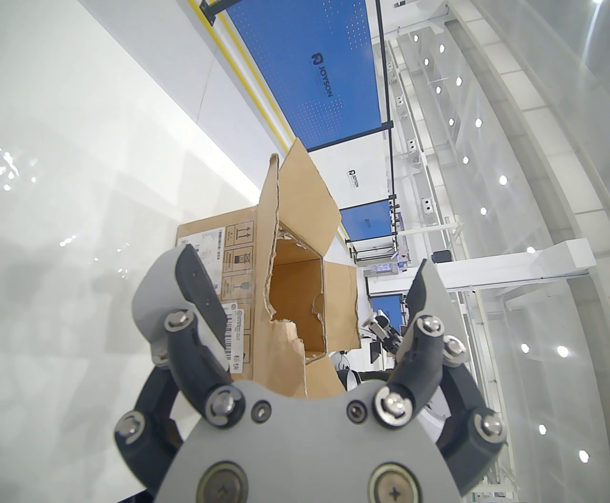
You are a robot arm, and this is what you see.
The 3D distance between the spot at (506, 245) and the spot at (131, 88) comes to 875.2 cm.
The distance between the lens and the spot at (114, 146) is 29.8 cm.
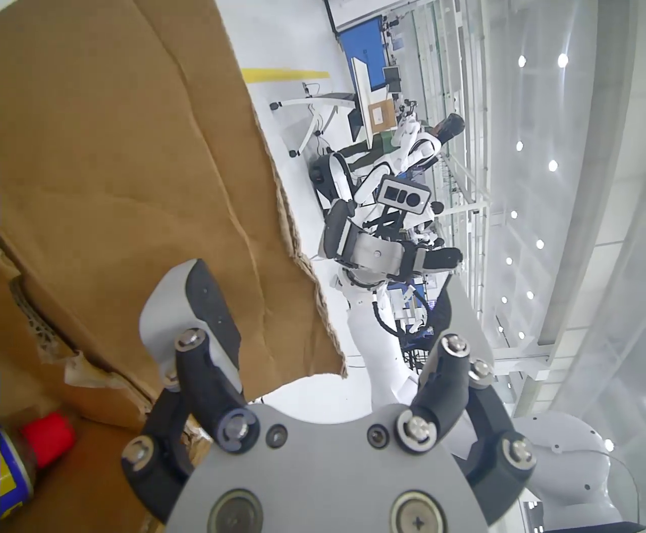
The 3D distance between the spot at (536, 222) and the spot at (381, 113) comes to 638.5 cm.
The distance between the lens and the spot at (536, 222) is 609.4 cm.
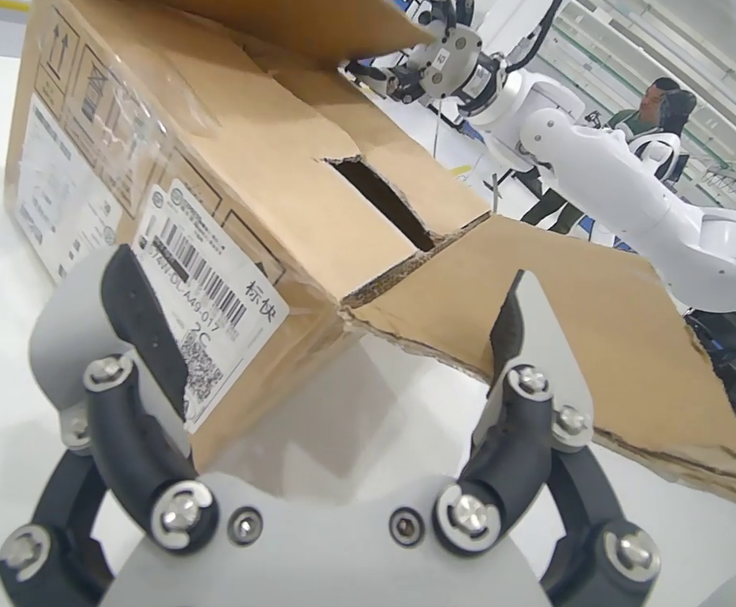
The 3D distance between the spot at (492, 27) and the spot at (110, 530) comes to 731.0 cm.
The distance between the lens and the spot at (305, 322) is 14.9 cm.
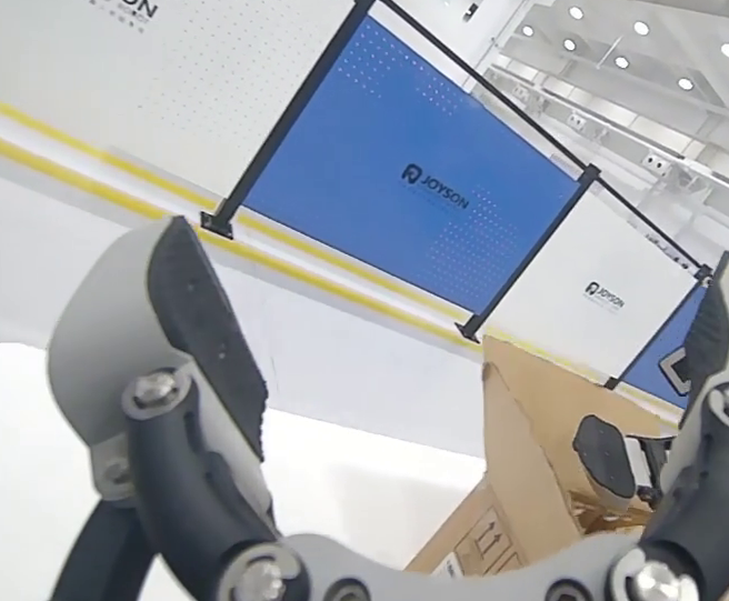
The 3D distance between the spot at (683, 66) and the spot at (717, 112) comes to 99.5 cm.
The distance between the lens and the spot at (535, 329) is 315.6 cm.
